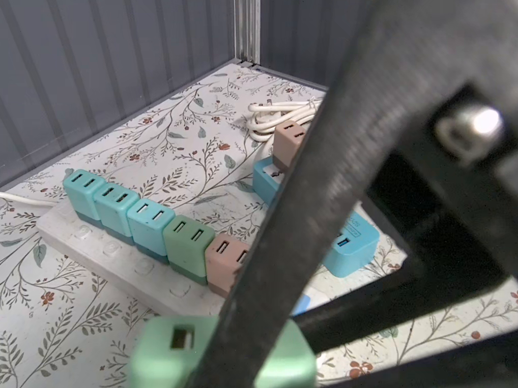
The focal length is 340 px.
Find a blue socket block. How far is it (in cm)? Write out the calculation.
Pixel: (82, 183)
Edges: (79, 216), (86, 171)
Apparent size = √((86 - 79)² + (216 - 171)²) = 46 px
Actual size ≈ 4.5 cm
Depth = focal length · actual size / apparent size = 340 · 4.5 / 46 = 33.3 cm
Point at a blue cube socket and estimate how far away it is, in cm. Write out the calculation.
Pixel: (150, 217)
Edges: (144, 253), (153, 201)
Apparent size = √((153 - 144)² + (253 - 201)²) = 53 px
Actual size ≈ 4.7 cm
Depth = focal length · actual size / apparent size = 340 · 4.7 / 53 = 30.2 cm
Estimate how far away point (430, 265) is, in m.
0.093
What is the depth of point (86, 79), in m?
0.520
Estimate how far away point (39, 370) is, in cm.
28.9
